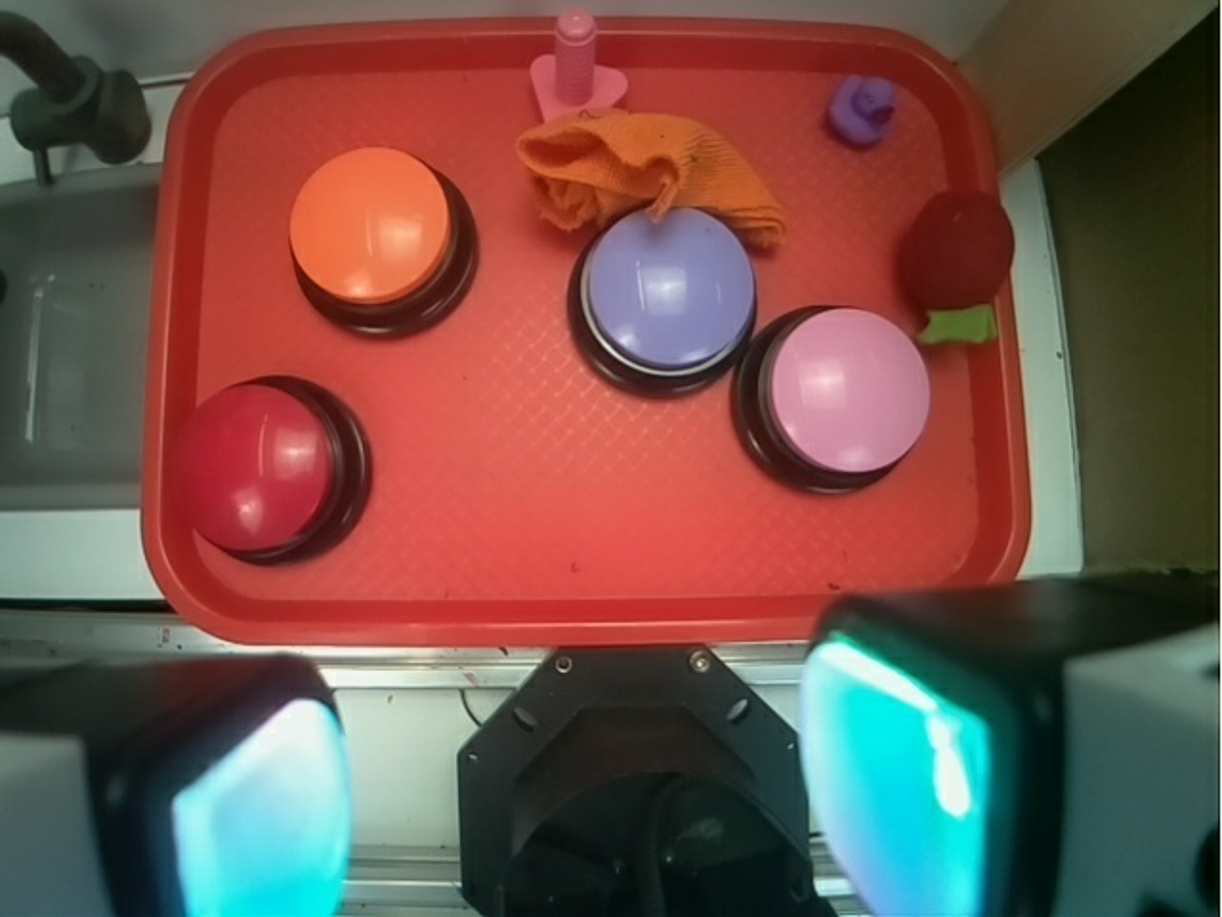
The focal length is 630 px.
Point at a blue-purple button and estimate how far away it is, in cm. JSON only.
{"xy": [669, 287], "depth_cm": 26.7}
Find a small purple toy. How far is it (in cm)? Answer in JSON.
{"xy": [863, 111], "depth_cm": 29.4}
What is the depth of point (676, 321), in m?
0.27
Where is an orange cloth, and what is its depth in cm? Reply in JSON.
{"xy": [642, 161], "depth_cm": 23.8}
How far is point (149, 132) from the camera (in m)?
0.31
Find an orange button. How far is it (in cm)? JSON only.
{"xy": [377, 228], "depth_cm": 27.1}
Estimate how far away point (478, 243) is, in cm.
30.5
